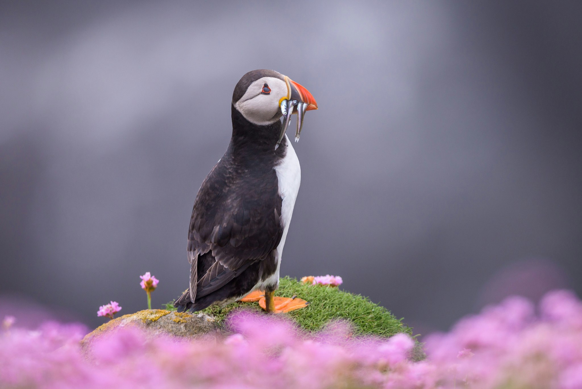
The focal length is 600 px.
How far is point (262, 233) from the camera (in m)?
0.509
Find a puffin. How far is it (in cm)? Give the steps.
Pixel: (248, 200)
Edges: (222, 305), (276, 72)
Span in pixels = √((276 - 222)² + (305 - 72)²) = 239 px
Real span ≈ 20.5 cm
Distance = focal length · real span / span in pixels = 600 · 20.5 / 239 = 51.5 cm
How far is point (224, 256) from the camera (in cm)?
50.0
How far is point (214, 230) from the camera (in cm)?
51.0
